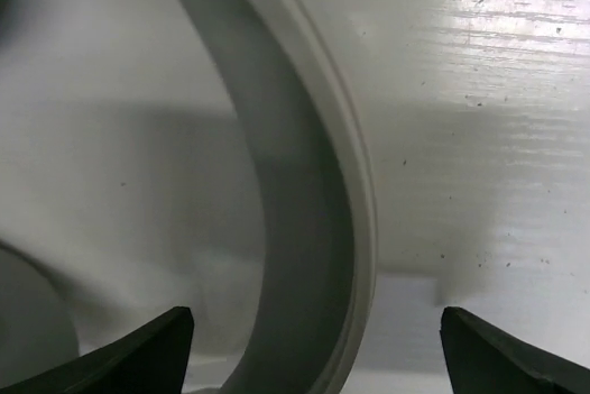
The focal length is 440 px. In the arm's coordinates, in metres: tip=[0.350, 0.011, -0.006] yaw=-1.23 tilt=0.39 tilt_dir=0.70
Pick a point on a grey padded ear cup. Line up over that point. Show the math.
Grey padded ear cup: at (20, 314)
Spot straight below the gripper: (320, 296)
Error right in the picture ≈ -0.107 m
Error up in the picture ≈ -0.006 m
Picture right, in the arm's axes = (cos(yaw), sin(yaw)) = (cos(-1.23), sin(-1.23)) = (0.334, -0.942)
Picture up, in the arm's axes = (-sin(yaw), cos(yaw)) = (0.942, 0.334)
Move = error right × picture right + error up × picture up = -0.107 × (0.334, -0.942) + (-0.006) × (0.942, 0.334) = (-0.041, 0.099) m
Goal = tip + move = (0.350, 0.011) + (-0.041, 0.099) = (0.309, 0.110) m
Distance to move = √((-0.041)² + 0.099²) = 0.107 m
Already lined up (within 0.02 m)? 0.107 ≥ 0.02, so no
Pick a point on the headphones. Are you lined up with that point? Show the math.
Headphones: at (287, 88)
Spot straight below the gripper: (320, 296)
Error right in the picture ≈ -0.009 m
Error up in the picture ≈ 0.071 m
Picture right, in the arm's axes = (cos(yaw), sin(yaw)) = (cos(-1.23), sin(-1.23)) = (0.334, -0.942)
Picture up, in the arm's axes = (-sin(yaw), cos(yaw)) = (0.942, 0.334)
Move = error right × picture right + error up × picture up = -0.009 × (0.334, -0.942) + 0.071 × (0.942, 0.334) = (0.064, 0.032) m
Goal = tip + move = (0.350, 0.011) + (0.064, 0.032) = (0.414, 0.043) m
Distance to move = √(0.064² + 0.032²) = 0.072 m
Lined up (within 0.02 m)? 0.072 ≥ 0.02, so no
